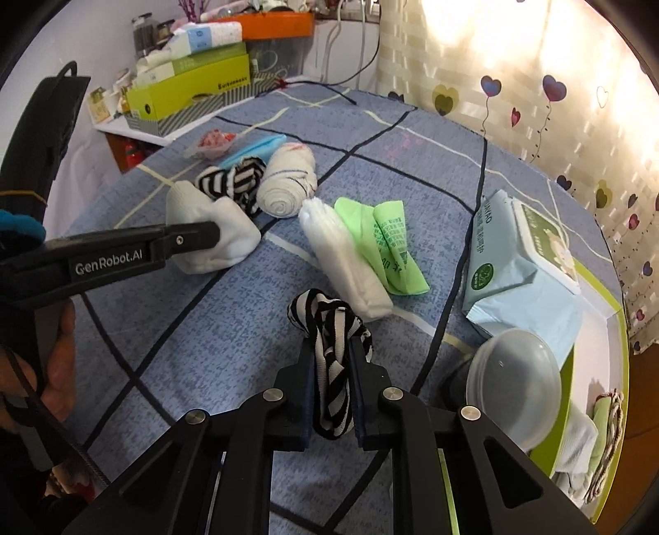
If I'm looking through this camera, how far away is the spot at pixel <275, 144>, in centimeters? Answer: 23.3
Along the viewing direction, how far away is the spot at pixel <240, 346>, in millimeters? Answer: 157
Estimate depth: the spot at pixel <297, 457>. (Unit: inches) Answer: 4.8
